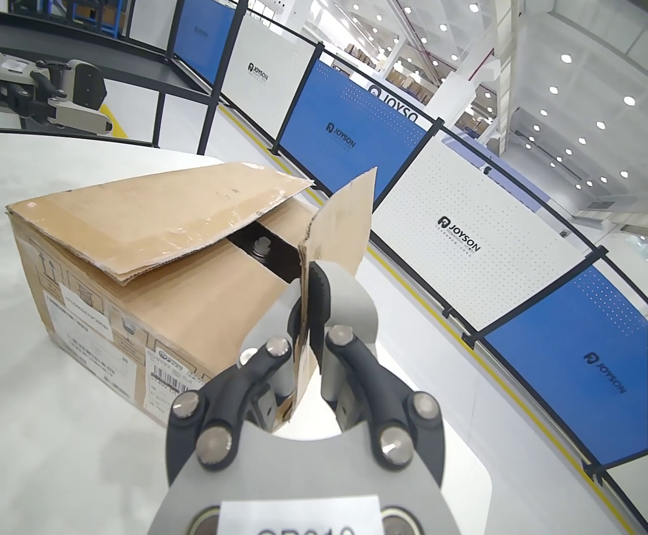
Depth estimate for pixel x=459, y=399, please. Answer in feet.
5.2 feet
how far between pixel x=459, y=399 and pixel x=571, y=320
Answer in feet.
3.7 feet
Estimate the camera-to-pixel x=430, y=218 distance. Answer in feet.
7.2 feet
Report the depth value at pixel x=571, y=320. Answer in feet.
5.8 feet
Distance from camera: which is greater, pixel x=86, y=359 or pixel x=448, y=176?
Pixel x=448, y=176
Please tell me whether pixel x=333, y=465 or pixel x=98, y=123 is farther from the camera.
Pixel x=98, y=123
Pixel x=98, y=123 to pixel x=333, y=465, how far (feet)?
1.2 feet
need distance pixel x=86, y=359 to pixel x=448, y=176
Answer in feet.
7.9 feet
